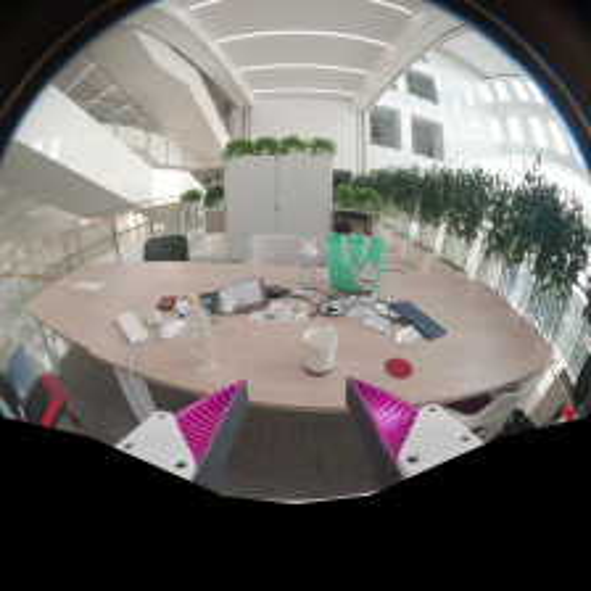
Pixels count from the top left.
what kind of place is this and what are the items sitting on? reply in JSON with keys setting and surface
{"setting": "bright indoor atrium or office space", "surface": "light wooden table"}
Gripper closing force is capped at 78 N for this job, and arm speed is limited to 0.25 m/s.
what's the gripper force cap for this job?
78 N
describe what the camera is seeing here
A gripper with magenta ribbed fingers faces a cluttered wooden table holding a cup, bottles, cables and a bag, in a bright atrium with lots of plants.
Quick one: depth of the spot at column 238, row 296?
0.97 meters
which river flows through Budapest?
The Danube flows through Budapest.
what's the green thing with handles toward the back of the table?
It's a green tote bag with a printed design on the front.
